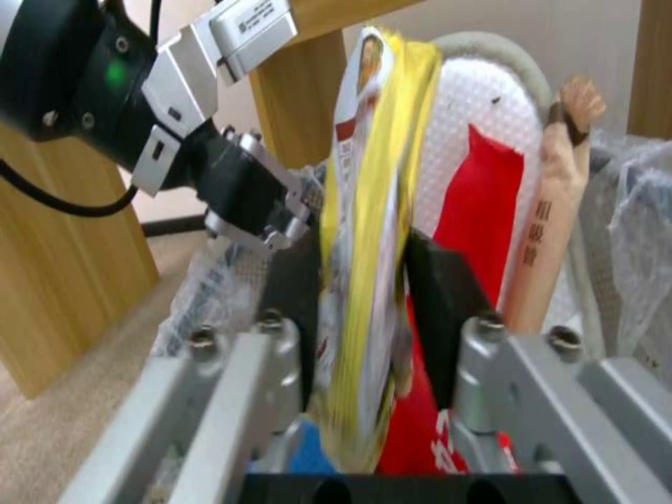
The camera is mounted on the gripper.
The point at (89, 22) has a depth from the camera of 13.2 cm.
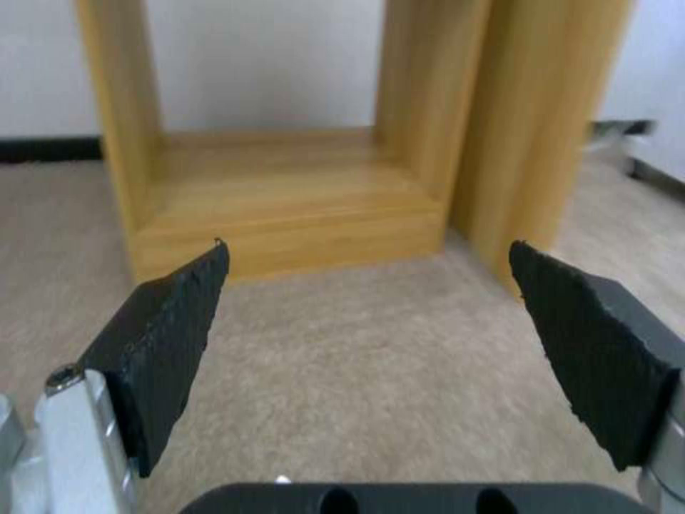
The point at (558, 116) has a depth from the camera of 54.1 cm.
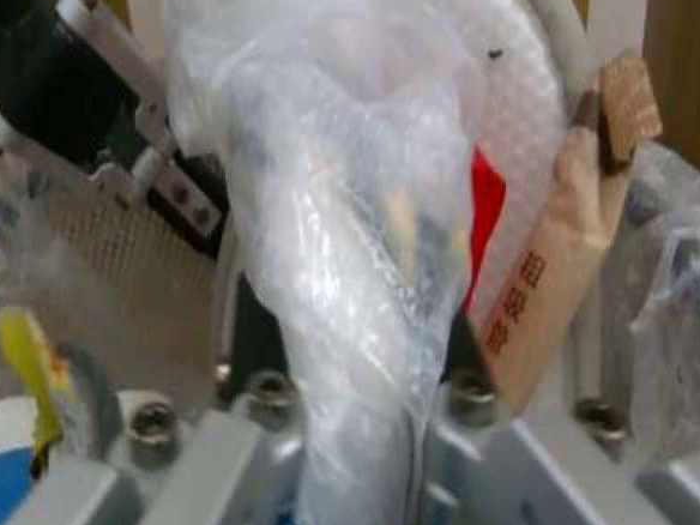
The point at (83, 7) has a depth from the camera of 14.0 cm.
